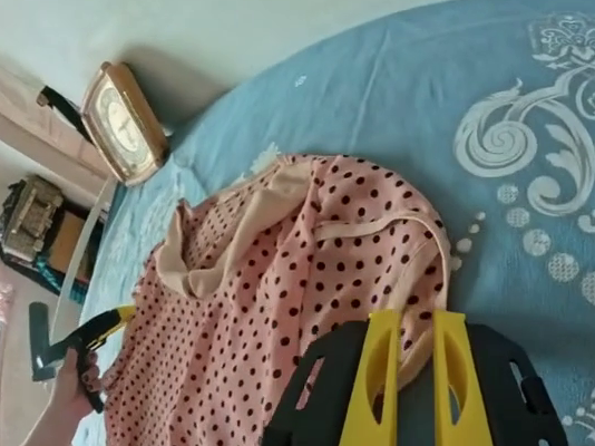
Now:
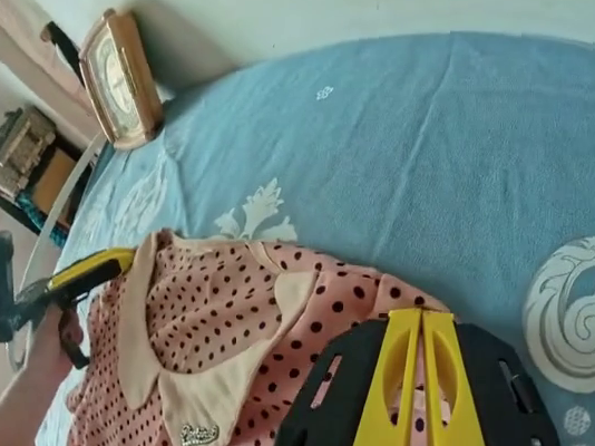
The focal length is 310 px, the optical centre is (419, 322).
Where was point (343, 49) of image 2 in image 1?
[309, 51]
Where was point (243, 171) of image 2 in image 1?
[247, 148]
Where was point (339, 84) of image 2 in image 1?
[310, 72]
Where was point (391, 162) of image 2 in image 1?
[353, 102]
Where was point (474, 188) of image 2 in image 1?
[410, 96]
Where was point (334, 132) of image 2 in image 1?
[311, 100]
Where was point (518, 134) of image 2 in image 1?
[437, 58]
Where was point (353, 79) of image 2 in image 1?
[320, 66]
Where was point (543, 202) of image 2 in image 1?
[458, 87]
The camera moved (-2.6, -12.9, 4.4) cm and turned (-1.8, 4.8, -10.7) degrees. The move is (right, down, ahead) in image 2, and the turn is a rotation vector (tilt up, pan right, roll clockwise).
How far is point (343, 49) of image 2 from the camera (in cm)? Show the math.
In image 1: (309, 51)
Lens distortion: too large to triangulate
Depth ≈ 30.2 cm
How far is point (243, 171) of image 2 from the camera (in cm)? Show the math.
In image 1: (247, 148)
Lens distortion: too large to triangulate
Depth ≈ 28.3 cm
